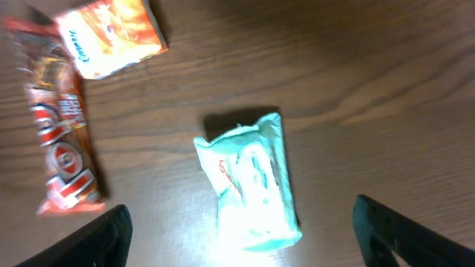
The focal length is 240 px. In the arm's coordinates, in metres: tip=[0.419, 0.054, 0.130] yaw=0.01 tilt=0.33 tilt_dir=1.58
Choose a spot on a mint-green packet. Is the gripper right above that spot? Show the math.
Mint-green packet: at (243, 156)
Where the gripper would land: (235, 162)
Offset right in the picture ~ 0.006 m
Offset up in the picture ~ 0.005 m
Picture right, in the arm's axes = (cos(yaw), sin(yaw)) = (cos(0.01), sin(0.01)) = (1.000, 0.010)
Picture up, in the arm's axes = (-sin(yaw), cos(yaw)) = (-0.010, 1.000)
Move = offset right * picture right + offset up * picture up = 0.006 * (1.000, 0.010) + 0.005 * (-0.010, 1.000) = (0.006, 0.005) m
Goal = tip + move = (0.419, 0.054) + (0.006, 0.005) = (0.425, 0.059) m
Length of the move = sqrt(0.006**2 + 0.005**2) = 0.008 m
Lined up (within 0.02 m)? 0.008 < 0.02, so yes
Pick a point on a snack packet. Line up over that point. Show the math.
Snack packet: at (53, 90)
Where the gripper would land: (235, 162)
Offset right in the picture ~ -0.153 m
Offset up in the picture ~ 0.059 m
Picture right, in the arm's axes = (cos(yaw), sin(yaw)) = (cos(0.01), sin(0.01)) = (1.000, 0.010)
Picture up, in the arm's axes = (-sin(yaw), cos(yaw)) = (-0.010, 1.000)
Move = offset right * picture right + offset up * picture up = -0.153 * (1.000, 0.010) + 0.059 * (-0.010, 1.000) = (-0.154, 0.057) m
Goal = tip + move = (0.419, 0.054) + (-0.154, 0.057) = (0.265, 0.111) m
Length of the move = sqrt((-0.154)**2 + 0.057**2) = 0.164 m
Lined up to begin with (within 0.02 m)? 0.164 >= 0.02, so no
